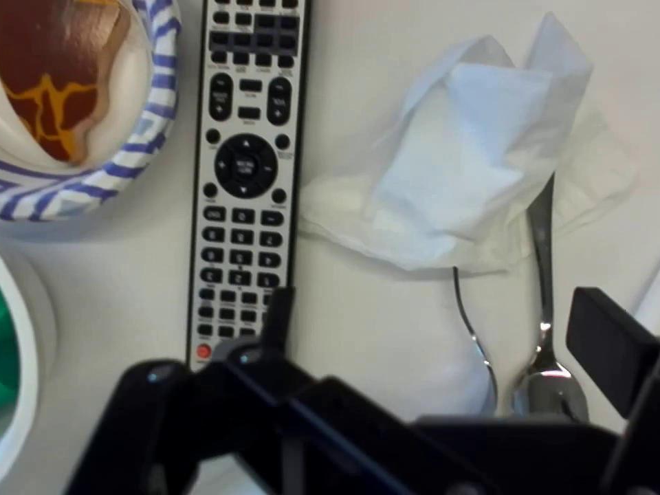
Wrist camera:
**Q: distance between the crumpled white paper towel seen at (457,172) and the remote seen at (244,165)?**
About 0.098 metres.

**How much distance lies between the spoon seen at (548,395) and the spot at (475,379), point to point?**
About 0.035 metres.

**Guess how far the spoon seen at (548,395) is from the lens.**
About 0.241 metres.

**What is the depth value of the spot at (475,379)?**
About 0.259 metres.

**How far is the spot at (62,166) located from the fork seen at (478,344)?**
About 0.228 metres.

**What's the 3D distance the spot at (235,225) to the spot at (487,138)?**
About 0.121 metres.

